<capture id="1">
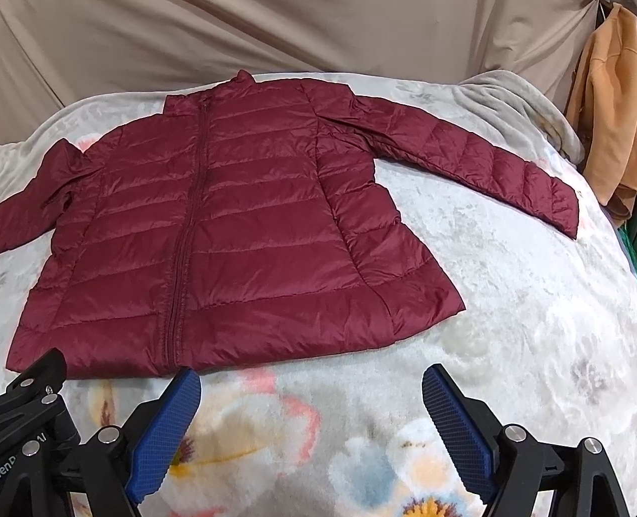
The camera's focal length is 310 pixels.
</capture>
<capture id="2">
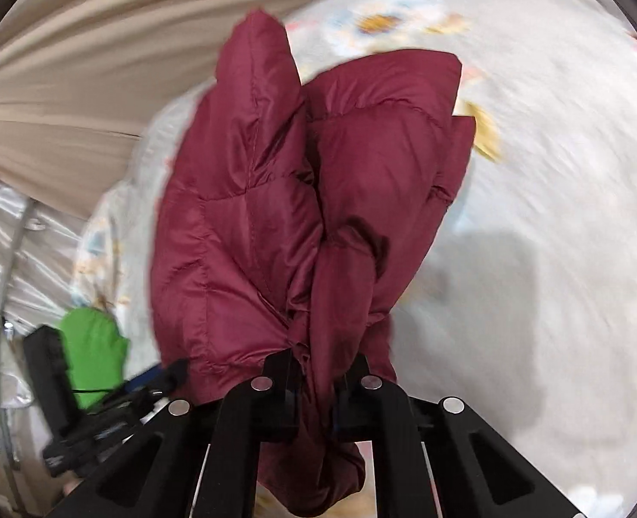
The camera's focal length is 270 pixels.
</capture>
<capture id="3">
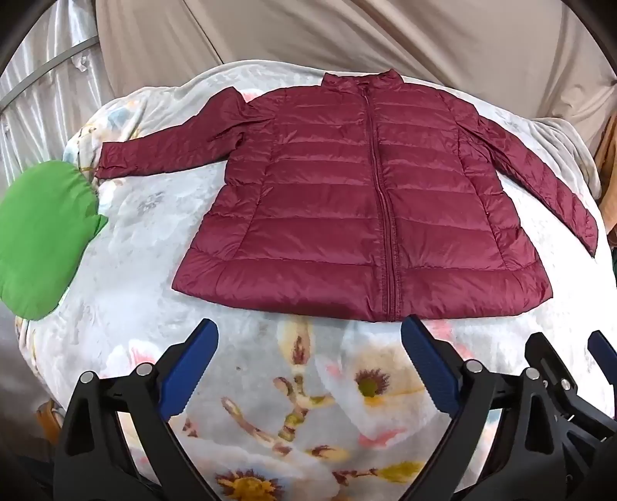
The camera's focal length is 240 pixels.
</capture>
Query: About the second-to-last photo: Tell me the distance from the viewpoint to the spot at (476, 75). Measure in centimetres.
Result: about 15 cm
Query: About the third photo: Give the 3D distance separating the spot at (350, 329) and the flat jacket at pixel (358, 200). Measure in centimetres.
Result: about 17 cm
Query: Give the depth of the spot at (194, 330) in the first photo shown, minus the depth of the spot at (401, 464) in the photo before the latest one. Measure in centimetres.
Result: 21 cm
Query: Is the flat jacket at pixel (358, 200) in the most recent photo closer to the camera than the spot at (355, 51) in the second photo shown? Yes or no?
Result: no
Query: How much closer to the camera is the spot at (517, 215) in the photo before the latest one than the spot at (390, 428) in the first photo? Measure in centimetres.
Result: 11 cm
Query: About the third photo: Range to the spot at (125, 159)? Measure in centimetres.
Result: about 40 cm
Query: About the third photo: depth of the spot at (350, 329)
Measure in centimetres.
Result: about 24 cm
